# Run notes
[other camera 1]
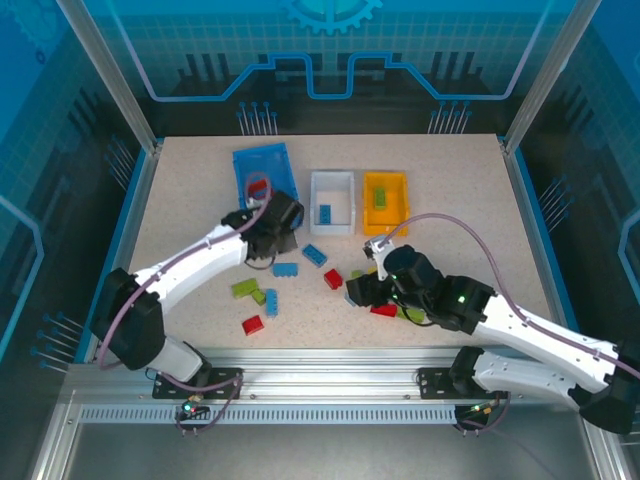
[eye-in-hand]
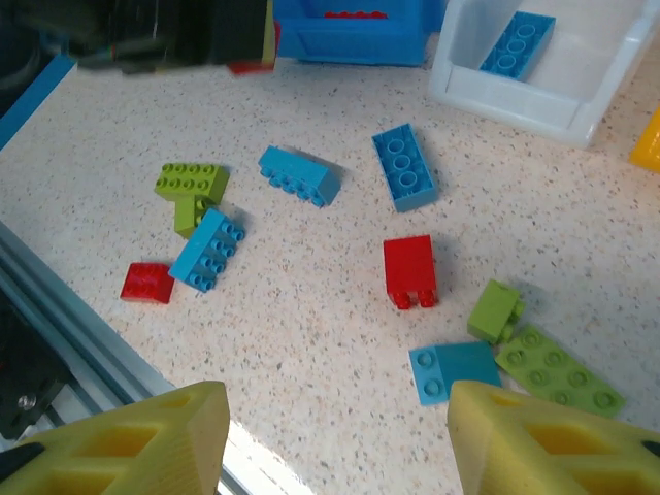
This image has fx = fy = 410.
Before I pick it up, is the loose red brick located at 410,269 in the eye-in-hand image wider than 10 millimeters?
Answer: yes
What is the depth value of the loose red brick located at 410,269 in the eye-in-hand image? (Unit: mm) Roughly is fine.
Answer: 262 millimeters
